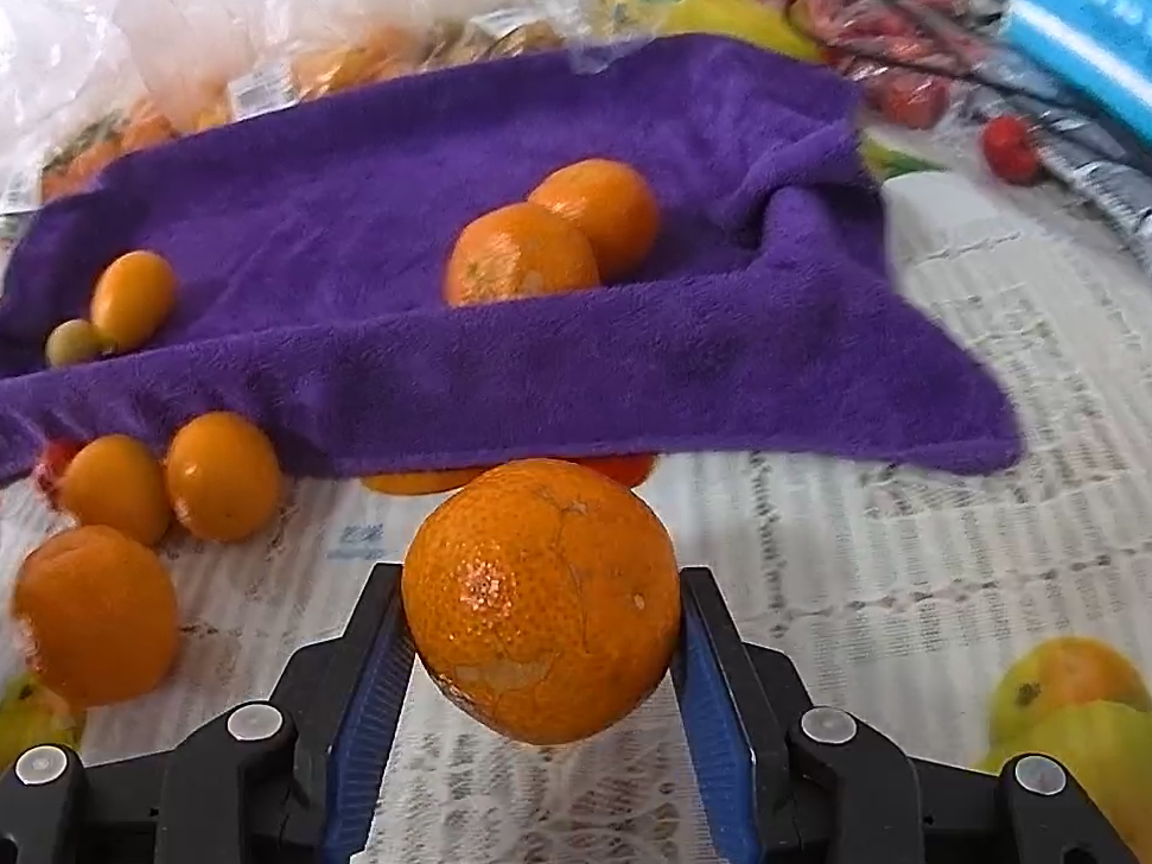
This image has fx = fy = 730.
(1) If the robot kept only the right half of the image, would the red fruit at column 1012, row 157 still be visible?
Solution: Yes
(2) Does the red fruit at column 1012, row 157 fail to be farther from the lens than the orange at column 543, row 575?
Solution: No
(3) With x set to the orange at column 543, row 575's center column, would img[:, :x] contain the red fruit at column 1012, row 157's center?
Solution: No
(4) Does the orange at column 543, row 575 miss out on being the more distant of it and the red fruit at column 1012, row 157 from the lens?
Solution: Yes
